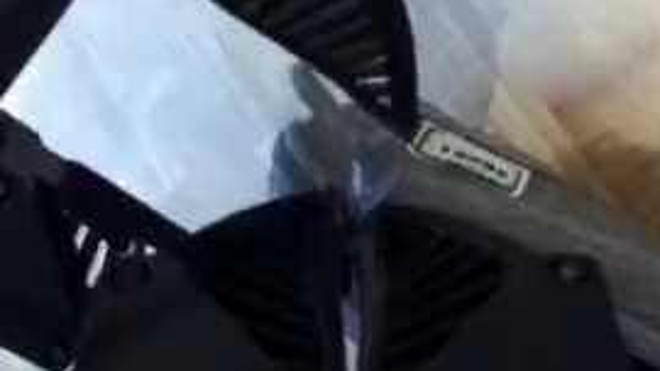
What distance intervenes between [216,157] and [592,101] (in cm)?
14.9

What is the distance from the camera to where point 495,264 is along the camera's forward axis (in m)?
0.146

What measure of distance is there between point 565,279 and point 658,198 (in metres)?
0.188

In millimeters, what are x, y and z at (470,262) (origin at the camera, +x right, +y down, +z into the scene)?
(23, 13, 147)

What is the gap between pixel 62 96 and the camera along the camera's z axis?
1.274ft

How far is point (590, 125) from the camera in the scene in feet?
1.043

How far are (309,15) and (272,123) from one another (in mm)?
161

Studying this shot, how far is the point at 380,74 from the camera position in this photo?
21.8cm

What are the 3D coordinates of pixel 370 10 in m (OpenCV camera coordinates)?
(0.009, -0.040, 0.203)

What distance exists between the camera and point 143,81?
37.6cm

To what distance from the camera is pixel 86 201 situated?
0.647ft

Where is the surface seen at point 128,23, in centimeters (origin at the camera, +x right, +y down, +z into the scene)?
(-8.6, -6.9, 37.9)

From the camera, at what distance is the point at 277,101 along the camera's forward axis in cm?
35.6

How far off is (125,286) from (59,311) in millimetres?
65

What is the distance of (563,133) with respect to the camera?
12.63 inches

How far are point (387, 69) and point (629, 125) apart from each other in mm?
133

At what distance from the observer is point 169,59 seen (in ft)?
1.220
